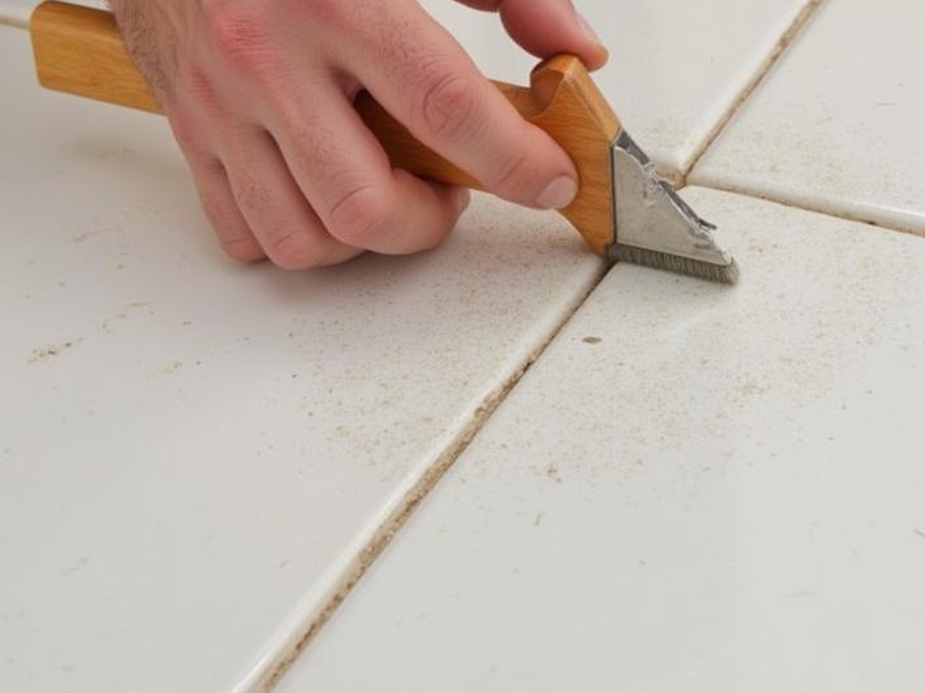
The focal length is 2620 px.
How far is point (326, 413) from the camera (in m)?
0.641
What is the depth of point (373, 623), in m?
0.589
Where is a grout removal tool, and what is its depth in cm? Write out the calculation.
Location: (550, 104)
Edges: (33, 29), (731, 259)
Size in the image = sqrt((731 - 33)^2 + (259 - 29)^2) = 735 px
Real size: about 19.0 cm
Depth = focal length * real size / size in the image = 2620 * 19.0 / 735 = 67.7 cm
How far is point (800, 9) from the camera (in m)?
0.786
